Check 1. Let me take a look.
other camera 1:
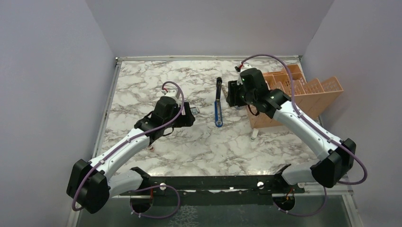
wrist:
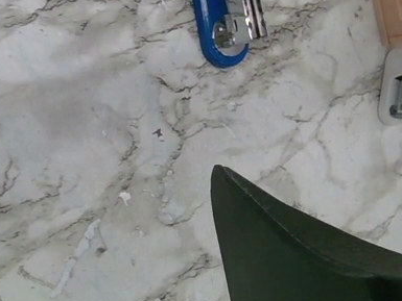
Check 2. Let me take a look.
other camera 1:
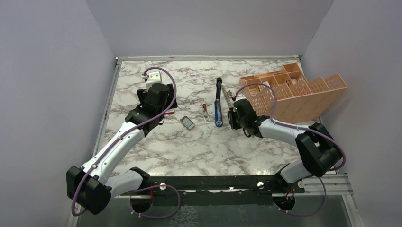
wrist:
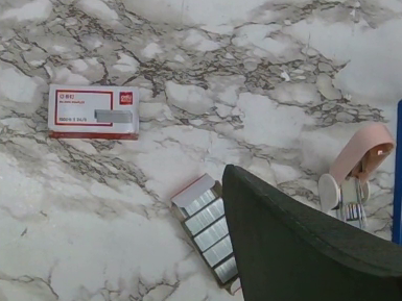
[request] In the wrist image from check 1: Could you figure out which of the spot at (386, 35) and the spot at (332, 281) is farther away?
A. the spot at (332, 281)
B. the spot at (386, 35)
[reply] B
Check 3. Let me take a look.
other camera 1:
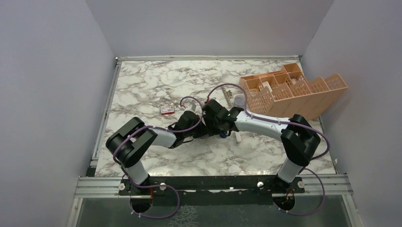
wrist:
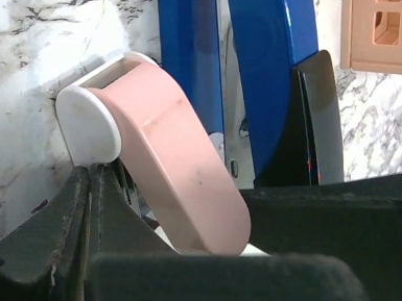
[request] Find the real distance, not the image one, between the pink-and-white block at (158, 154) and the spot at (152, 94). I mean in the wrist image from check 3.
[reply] 1.7 cm
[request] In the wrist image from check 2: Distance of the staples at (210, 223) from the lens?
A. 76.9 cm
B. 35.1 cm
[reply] B
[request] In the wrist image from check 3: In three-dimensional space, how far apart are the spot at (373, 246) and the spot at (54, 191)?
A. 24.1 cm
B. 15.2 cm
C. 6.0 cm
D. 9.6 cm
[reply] D
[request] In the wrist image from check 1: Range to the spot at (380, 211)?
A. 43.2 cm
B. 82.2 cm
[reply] A
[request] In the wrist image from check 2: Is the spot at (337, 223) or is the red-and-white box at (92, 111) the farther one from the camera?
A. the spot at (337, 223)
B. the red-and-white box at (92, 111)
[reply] B
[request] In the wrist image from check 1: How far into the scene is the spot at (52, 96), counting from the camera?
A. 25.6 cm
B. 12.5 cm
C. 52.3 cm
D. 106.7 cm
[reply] A
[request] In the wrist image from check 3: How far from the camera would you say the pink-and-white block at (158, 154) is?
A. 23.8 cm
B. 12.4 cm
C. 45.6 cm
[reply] B
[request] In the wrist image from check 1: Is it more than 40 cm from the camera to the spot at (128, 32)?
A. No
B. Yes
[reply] A
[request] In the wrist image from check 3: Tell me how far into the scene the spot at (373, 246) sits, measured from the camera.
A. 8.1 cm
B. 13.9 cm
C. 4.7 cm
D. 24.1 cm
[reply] B
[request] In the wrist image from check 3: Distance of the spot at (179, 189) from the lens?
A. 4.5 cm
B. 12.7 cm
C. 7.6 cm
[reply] B
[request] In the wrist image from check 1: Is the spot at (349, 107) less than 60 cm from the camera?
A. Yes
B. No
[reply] A
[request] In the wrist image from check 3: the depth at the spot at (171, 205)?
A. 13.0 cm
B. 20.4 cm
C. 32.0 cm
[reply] A
